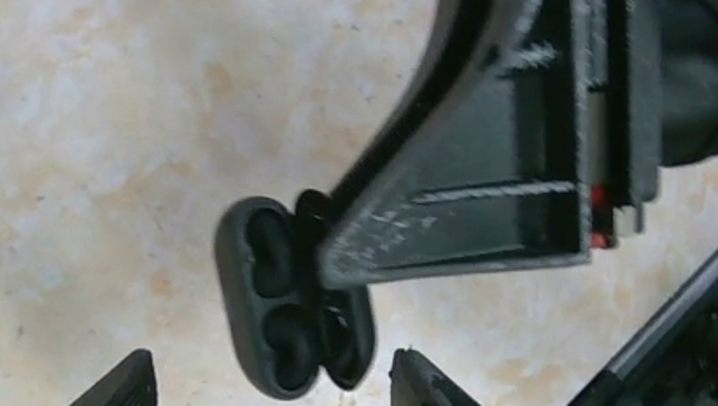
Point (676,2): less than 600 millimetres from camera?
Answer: Yes.
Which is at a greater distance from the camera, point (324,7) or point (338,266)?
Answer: Point (324,7).
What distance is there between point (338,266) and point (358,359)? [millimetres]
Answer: Roughly 34 millimetres.
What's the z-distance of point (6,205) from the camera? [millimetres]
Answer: Roughly 345 millimetres.
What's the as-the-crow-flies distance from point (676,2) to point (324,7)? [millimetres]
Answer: Roughly 222 millimetres.
